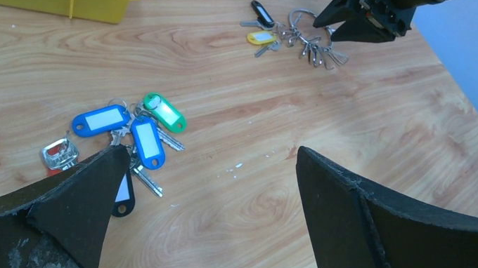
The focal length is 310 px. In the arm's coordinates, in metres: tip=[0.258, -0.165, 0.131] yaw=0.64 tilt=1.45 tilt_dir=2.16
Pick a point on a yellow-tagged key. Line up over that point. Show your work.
Yellow-tagged key: pixel (261, 37)
Going straight down, the gripper lands at: (148, 210)
Gap right in the picture: about 0.122 m
Gap up in the picture: about 0.236 m
Picture right, in the arm's axes = (cos(yaw), sin(yaw)) = (cos(0.64), sin(0.64)) = (0.802, 0.597)
Picture up, in the arm's axes = (-sin(yaw), cos(yaw)) = (-0.597, 0.802)
Move = gap right * picture right + gap up * picture up = 0.122 * (0.802, 0.597) + 0.236 * (-0.597, 0.802) = (-0.043, 0.262) m
Goal = tip + move = (0.258, -0.165) + (-0.043, 0.262) = (0.215, 0.097) m
Distance to move = sqrt((-0.043)^2 + 0.262^2) = 0.266 m
Lined up already (within 0.02 m)? 0.266 >= 0.02, so no
